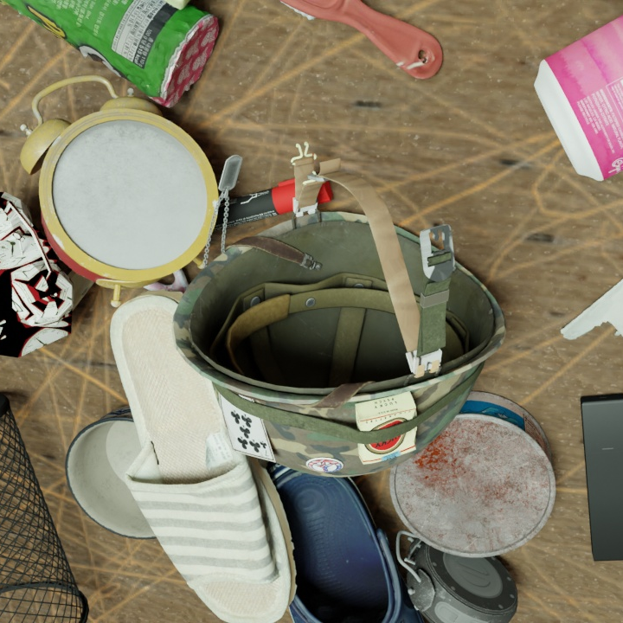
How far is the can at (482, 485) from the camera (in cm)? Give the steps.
Edge pixels: (389, 477), (555, 477)
Actual span ≈ 13.5 cm
Span in the image = 555 − 389 = 166 px
Focal length ≈ 790 px
Distance = focal length × actual span / span in the image = 790 × 13.5 / 166 = 64.2 cm
